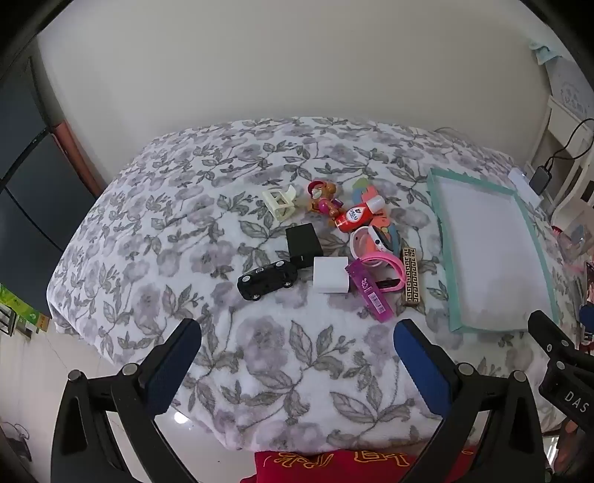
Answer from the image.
- direct distance the purple bar at (x=369, y=293)–the red bottle at (x=358, y=215) (inches): 4.4
- direct distance the white block at (x=332, y=280)–the patterned gold case at (x=411, y=276) (inches): 4.0
- direct distance pixel (x=371, y=66)–pixel (x=473, y=258) (inches): 20.1
- direct distance the black box at (x=304, y=243)–the cream toy chair at (x=280, y=202) (inches): 3.5
- direct distance pixel (x=397, y=362)–the black toy car at (x=268, y=279) (inches): 7.1
- direct distance pixel (x=268, y=155)–pixel (x=254, y=241) (inches): 9.3
- measured depth of the red bottle at (x=358, y=215) (inches): 11.7
- viewer distance to the purple bar at (x=369, y=293) (inches): 9.6
